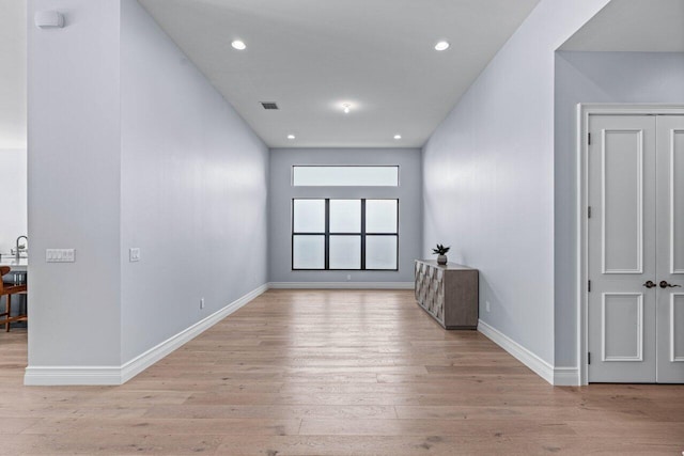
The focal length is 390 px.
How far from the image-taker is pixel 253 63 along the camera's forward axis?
468cm

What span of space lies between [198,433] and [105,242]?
1721mm

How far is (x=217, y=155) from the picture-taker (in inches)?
220

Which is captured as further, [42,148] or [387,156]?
[387,156]

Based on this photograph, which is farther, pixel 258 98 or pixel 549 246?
pixel 258 98

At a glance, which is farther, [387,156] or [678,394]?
[387,156]

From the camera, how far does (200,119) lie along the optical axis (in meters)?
4.91

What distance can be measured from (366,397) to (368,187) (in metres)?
6.76

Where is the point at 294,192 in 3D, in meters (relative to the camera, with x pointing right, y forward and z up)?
(-1.13, 9.29, 0.84)

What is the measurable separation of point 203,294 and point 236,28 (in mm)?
3131

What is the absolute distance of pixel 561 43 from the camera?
10.2 ft

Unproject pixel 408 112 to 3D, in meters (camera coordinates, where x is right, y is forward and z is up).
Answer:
(1.11, 6.51, 1.92)

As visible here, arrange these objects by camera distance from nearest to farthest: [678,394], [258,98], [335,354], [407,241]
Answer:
[678,394], [335,354], [258,98], [407,241]

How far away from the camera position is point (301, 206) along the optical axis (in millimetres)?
9359

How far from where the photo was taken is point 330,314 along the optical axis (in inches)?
241

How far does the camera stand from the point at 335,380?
3281mm

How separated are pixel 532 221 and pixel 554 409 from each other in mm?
1589

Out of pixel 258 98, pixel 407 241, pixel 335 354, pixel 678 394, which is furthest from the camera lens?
pixel 407 241

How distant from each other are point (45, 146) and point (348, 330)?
12.1 ft

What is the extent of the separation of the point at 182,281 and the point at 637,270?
171 inches

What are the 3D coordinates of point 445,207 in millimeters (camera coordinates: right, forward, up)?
(1823, 6930, 359)

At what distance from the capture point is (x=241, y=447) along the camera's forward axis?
223 cm

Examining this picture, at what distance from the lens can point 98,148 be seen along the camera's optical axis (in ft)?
10.4
